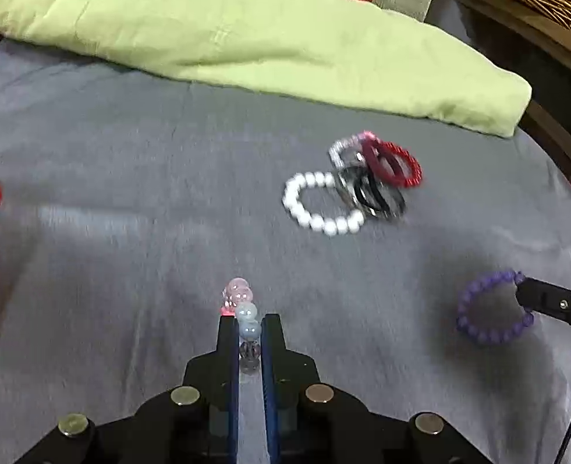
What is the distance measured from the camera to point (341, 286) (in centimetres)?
22.4

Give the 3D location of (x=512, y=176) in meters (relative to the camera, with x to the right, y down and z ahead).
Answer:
(0.317, -0.075, 0.419)

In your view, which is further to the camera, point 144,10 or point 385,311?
point 144,10

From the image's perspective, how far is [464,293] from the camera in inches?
9.73

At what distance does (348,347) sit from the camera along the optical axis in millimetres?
196

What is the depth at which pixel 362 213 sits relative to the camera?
0.882 feet

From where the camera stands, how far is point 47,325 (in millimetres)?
156

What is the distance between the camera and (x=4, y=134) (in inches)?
9.55

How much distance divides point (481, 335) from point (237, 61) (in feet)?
1.17

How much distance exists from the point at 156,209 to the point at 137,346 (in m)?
0.10

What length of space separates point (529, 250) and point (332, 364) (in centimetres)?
27.4

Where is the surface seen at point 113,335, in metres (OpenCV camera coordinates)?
(-0.089, 0.055, 0.167)

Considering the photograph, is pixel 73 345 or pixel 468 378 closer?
pixel 73 345

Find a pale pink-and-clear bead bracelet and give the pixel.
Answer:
(242,309)

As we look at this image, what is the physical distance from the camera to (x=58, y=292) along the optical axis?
0.562 ft

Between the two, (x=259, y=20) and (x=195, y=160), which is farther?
(x=259, y=20)

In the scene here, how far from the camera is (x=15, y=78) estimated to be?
0.985 ft

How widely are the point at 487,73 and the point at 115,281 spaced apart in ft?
1.79
